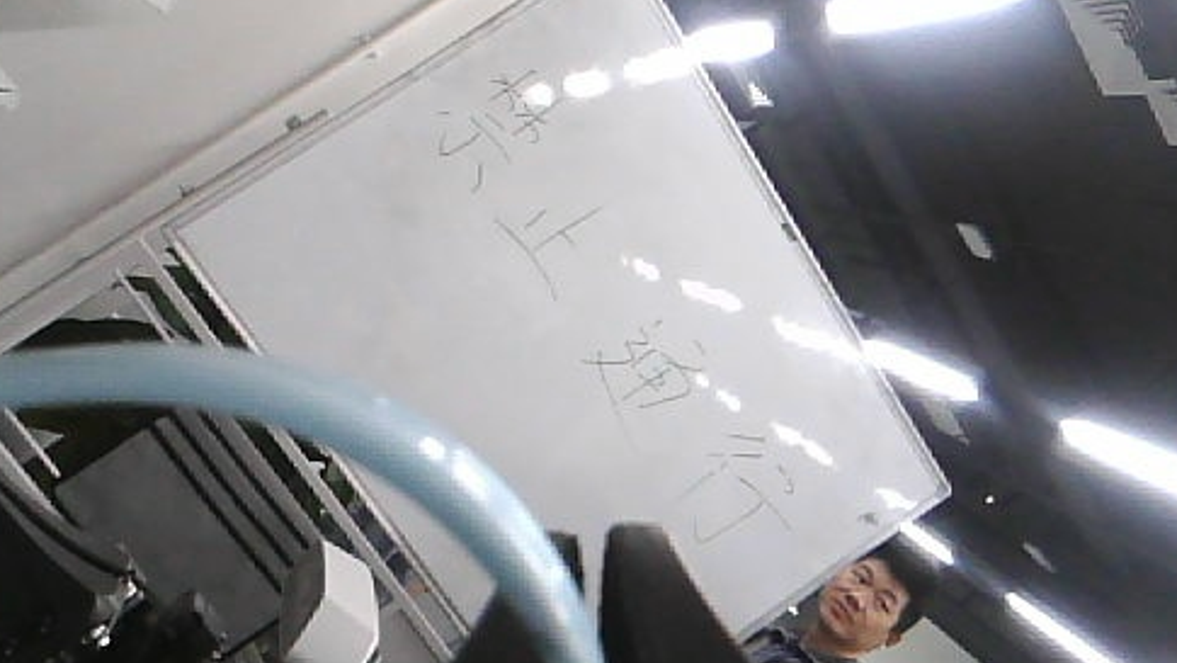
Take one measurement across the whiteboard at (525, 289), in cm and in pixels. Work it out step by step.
True size ≈ 112.7 cm
Endpoints: (396, 81), (737, 632)
Size in the image = √((737 - 396)² + (632 - 81)²) = 648 px
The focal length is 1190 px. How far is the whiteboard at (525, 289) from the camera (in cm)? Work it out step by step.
Depth = focal length · true size / size in the image = 1190 · 112.7 / 648 = 207.0 cm
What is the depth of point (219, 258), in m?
1.91
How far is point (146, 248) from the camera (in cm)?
188.4
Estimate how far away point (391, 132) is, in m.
1.93
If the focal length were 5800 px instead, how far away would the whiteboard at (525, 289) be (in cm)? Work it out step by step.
Depth = focal length · true size / size in the image = 5800 · 112.7 / 648 = 1008.7 cm
